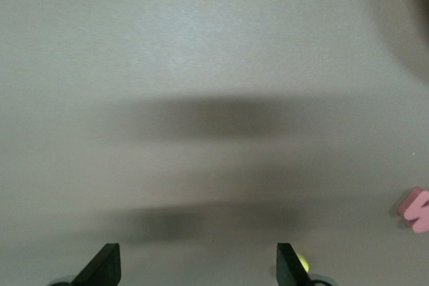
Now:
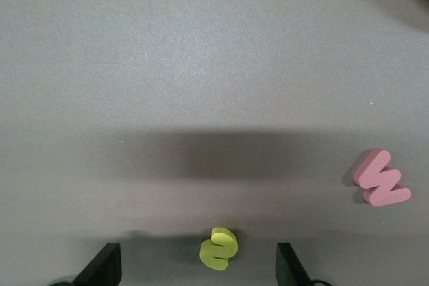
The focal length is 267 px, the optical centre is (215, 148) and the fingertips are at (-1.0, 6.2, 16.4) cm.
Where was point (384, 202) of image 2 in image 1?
[424, 229]
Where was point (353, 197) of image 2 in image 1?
[398, 224]
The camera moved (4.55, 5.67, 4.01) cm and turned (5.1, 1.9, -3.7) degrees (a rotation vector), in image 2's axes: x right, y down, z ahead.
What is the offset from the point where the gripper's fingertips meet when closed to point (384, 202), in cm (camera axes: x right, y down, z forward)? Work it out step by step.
Same point in image 1: (424, 229)
Lens distortion: small
With the camera's turn undone = (424, 229) rotated by (-5.1, -1.9, 3.7) degrees = (410, 267)
Disparity in y = 267 − 202 = 65 px
Pixels from centre = 267 − 148 = 119 px
Depth = (focal length × move down − pixels from centre × move ahead) / disparity = (267 × 5.67 − 119 × 4.01) / 65 = (1513.89 − 477.19) / 65 = 1036.7 / 65 = 15.9 cm
Right of the camera = (x − centre x) × depth / focal length = (384 − 215) × 15.9 / 267 = 10.1 cm
Down from the camera = (y − centre y) × depth / focal length = (202 − 148) × 15.9 / 267 = 3.2 cm
From the fingertips = (right, down, depth) − fingertips = (10.1, 3.2, 15.9) − (-1.0, 6.2, 16.4) = (11.1, -3.0, -0.5) cm
Would closing now pinch that exact spot? no
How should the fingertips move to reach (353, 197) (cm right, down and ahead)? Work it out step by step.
Same point in image 1: (398, 224)
Lens distortion: small
With the camera's turn undone = (398, 224) rotated by (-5.1, -1.9, 3.7) degrees = (385, 260)
Disparity in y = 260 − 197 = 63 px
Pixels from centre = 260 − 148 = 112 px
Depth = (focal length × move down − pixels from centre × move ahead) / disparity = (267 × 5.67 − 112 × 4.01) / 63 = (1513.89 − 449.12) / 63 = 1064.77 / 63 = 16.9 cm
Right of the camera = (x − centre x) × depth / focal length = (353 − 215) × 16.9 / 267 = 8.7 cm
Down from the camera = (y − centre y) × depth / focal length = (197 − 148) × 16.9 / 267 = 3.1 cm
From the fingertips = (right, down, depth) − fingertips = (8.7, 3.1, 16.9) − (-1.0, 6.2, 16.4) = (9.7, -3.1, 0.5) cm
Would closing now pinch that exact spot? no
